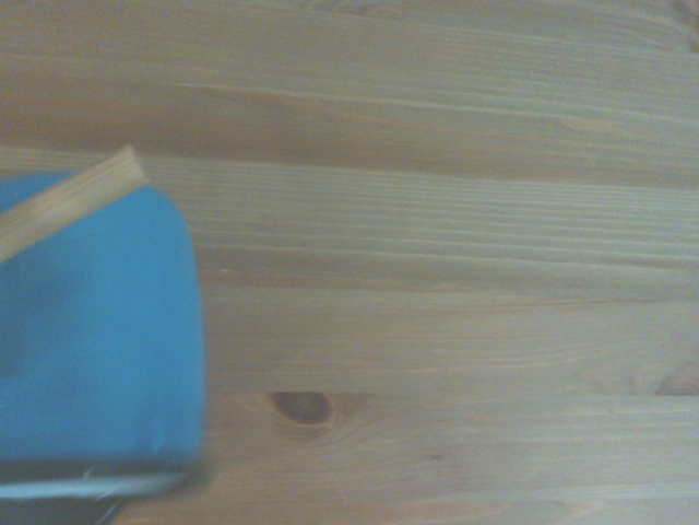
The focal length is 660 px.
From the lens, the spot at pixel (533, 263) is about 32.0 centimetres away.
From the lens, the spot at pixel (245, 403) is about 28.0 centimetres away.
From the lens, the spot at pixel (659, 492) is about 30.5 centimetres away.
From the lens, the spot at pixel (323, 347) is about 29.2 centimetres away.
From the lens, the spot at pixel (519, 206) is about 32.6 centimetres away.
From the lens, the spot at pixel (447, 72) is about 33.7 centimetres away.
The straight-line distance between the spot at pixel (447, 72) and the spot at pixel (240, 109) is 10.7 centimetres.
